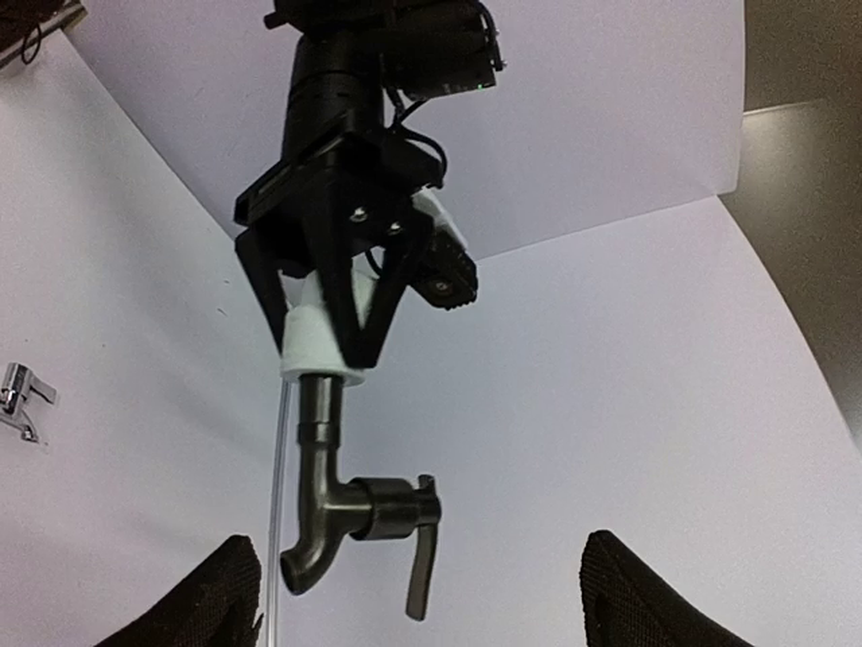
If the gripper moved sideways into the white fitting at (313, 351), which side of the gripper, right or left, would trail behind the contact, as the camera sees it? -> right
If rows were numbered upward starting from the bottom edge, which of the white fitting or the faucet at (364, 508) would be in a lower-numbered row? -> the faucet
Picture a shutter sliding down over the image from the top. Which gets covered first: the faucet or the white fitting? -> the white fitting
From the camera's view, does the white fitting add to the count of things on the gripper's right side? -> no
